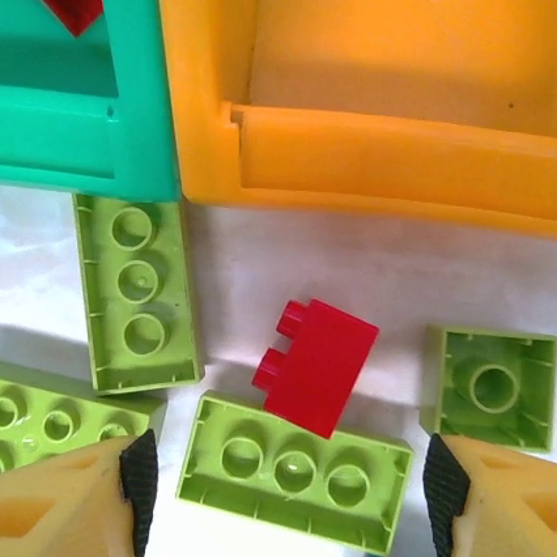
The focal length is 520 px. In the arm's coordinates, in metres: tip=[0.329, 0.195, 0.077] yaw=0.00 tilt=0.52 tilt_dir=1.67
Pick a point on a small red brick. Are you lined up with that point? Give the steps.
Small red brick: pixel (315, 364)
Going straight down, the gripper lands at: (296, 416)
Error right in the picture ≈ 0.005 m
Error up in the picture ≈ 0.013 m
Picture right, in the arm's axes = (cos(yaw), sin(yaw)) = (cos(0.00), sin(0.00)) = (1.000, 0.000)
Picture up, in the arm's axes = (-sin(yaw), cos(yaw)) = (0.000, 1.000)
Move = error right · picture right + error up · picture up = 0.005 · (1.000, 0.000) + 0.013 · (0.000, 1.000) = (0.005, 0.013) m
Goal = tip + move = (0.329, 0.195) + (0.005, 0.013) = (0.334, 0.208) m
Length of the move = √(0.005² + 0.013²) = 0.014 m
Lined up (within 0.02 m)? 0.014 < 0.02, so yes
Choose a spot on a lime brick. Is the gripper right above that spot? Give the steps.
Lime brick: pixel (293, 472)
Going straight down, the gripper lands at: (296, 416)
Error right in the picture ≈ -0.002 m
Error up in the picture ≈ -0.022 m
Picture right, in the arm's axes = (cos(yaw), sin(yaw)) = (cos(0.00), sin(0.00)) = (1.000, 0.000)
Picture up, in the arm's axes = (-sin(yaw), cos(yaw)) = (0.000, 1.000)
Move = error right · picture right + error up · picture up = -0.002 · (1.000, 0.000) + (-0.022) · (0.000, 1.000) = (-0.002, -0.022) m
Goal = tip + move = (0.329, 0.195) + (-0.002, -0.022) = (0.327, 0.173) m
Length of the move = √((-0.002)² + (-0.022)²) = 0.022 m
Lined up (within 0.02 m)? 0.022 ≥ 0.02, so no
